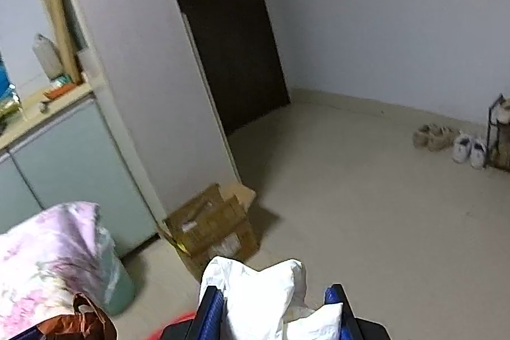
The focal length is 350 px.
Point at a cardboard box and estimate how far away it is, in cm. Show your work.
Position in the image: (210, 224)
Edges: (180, 257), (249, 207)
Apparent size = sqrt((249 - 180)^2 + (257 - 207)^2) = 85 px
True size ≈ 29.4 cm
Distance = focal length * true size / apparent size = 350 * 29.4 / 85 = 121.1 cm
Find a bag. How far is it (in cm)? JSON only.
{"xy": [82, 335], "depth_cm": 14.6}
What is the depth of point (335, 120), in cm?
206.8
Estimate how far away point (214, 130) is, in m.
1.198
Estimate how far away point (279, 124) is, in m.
2.198
